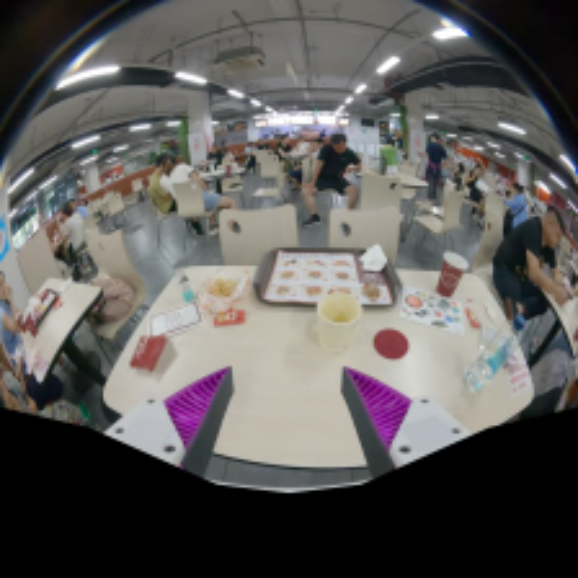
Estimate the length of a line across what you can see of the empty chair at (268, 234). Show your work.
Physical size ≈ 34.9 cm
Endpoints: (219, 239), (296, 232)
Apparent size = √((296 - 219)² + (239 - 232)²) = 77 px
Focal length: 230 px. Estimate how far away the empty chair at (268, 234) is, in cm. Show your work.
Depth = focal length × physical size / apparent size = 230 × 34.9 / 77 = 104.2 cm
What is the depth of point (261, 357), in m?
0.48
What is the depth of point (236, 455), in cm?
30.7
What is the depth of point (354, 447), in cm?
31.0
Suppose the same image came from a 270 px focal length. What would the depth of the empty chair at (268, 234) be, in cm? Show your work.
Depth = focal length × physical size / apparent size = 270 × 34.9 / 77 = 122.4 cm
